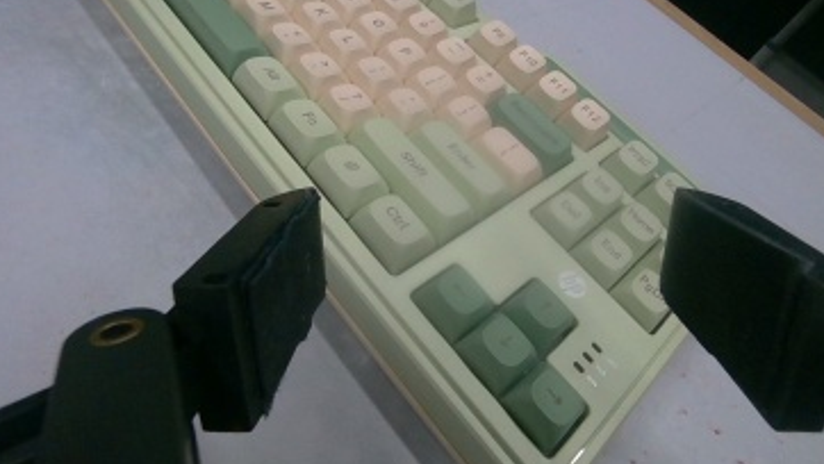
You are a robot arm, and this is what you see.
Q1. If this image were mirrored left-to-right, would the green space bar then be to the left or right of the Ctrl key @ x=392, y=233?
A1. right

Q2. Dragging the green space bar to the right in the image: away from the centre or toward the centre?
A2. toward the centre

